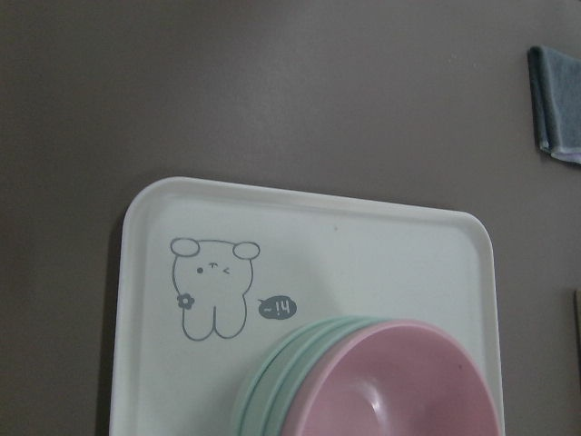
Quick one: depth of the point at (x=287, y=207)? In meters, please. roughly 0.305 m
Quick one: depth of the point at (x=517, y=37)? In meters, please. roughly 0.462 m
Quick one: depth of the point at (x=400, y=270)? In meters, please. roughly 0.343 m
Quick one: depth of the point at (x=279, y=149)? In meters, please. roughly 0.312 m
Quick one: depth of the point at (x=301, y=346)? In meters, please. roughly 0.208 m
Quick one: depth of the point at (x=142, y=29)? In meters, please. roughly 0.280 m
